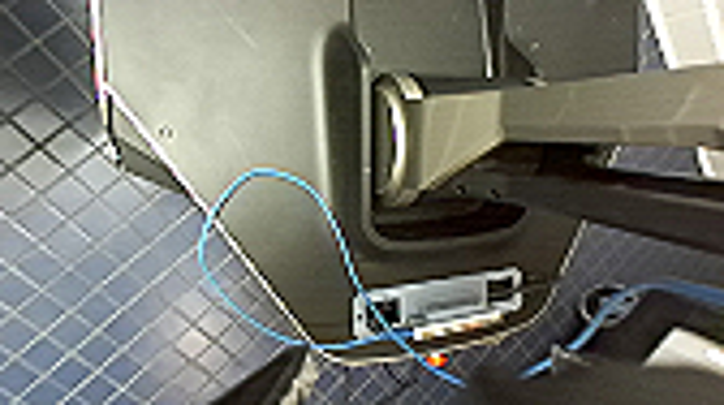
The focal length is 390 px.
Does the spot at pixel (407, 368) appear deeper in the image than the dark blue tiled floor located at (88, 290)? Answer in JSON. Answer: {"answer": true}
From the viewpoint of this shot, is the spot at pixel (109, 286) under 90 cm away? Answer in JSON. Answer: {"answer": true}
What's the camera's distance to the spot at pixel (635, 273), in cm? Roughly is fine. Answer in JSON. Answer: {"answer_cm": 106}
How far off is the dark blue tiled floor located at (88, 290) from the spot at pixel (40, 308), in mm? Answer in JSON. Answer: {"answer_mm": 68}
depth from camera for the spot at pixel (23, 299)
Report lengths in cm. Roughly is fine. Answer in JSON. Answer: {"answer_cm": 58}
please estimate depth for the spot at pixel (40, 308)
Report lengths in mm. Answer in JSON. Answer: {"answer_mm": 589}
